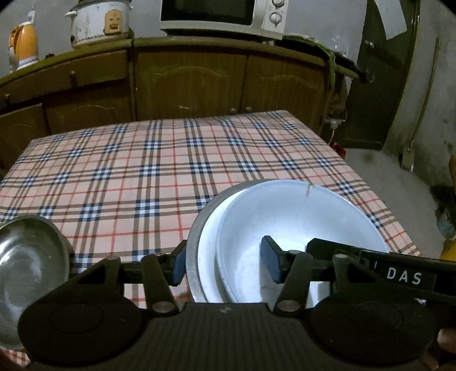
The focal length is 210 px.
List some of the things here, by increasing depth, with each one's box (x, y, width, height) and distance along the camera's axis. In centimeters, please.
- stainless steel bowl: [186, 180, 83, 123], 9.7 cm
- brown wooden cabinet: [44, 81, 90, 53], 61.7 cm
- brown wooden cabinet: [136, 50, 111, 70], 62.9 cm
- brown wooden cabinet: [242, 56, 85, 77], 71.8 cm
- dark green door: [335, 0, 85, 149], 145.2 cm

